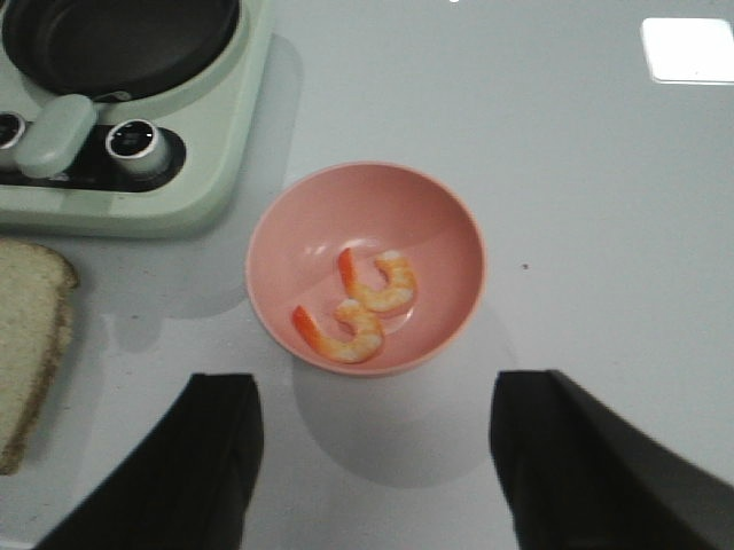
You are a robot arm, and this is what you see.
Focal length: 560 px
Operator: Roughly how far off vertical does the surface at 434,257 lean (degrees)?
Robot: 46 deg
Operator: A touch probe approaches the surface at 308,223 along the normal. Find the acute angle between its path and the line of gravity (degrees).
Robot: 63 deg
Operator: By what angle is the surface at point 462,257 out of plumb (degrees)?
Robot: 27 deg
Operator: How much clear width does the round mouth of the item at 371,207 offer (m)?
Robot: 0.126 metres
